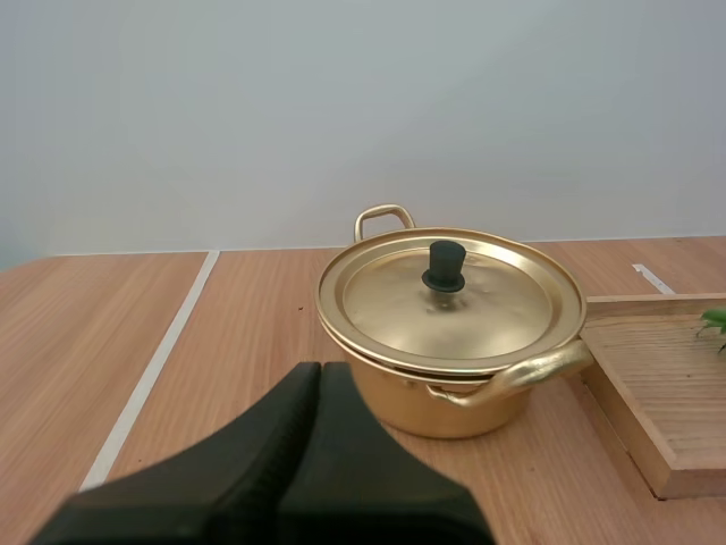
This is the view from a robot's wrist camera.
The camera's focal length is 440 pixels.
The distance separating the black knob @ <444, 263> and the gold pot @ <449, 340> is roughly 5.2 cm.
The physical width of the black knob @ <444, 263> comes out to 2.1 cm.
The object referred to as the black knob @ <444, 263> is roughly 3.3 cm long.
